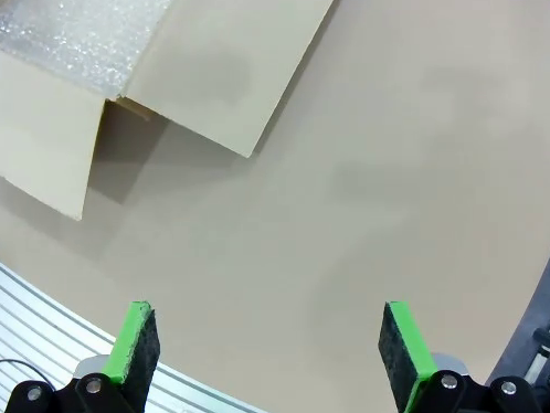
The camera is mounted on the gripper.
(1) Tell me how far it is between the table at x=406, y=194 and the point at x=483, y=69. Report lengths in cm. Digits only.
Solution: 16.8
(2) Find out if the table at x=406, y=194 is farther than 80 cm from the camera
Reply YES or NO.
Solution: NO
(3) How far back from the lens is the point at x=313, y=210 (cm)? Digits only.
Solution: 38.1
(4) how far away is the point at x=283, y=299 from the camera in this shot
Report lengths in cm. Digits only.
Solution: 38.4
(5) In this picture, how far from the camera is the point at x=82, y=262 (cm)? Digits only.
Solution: 38.6
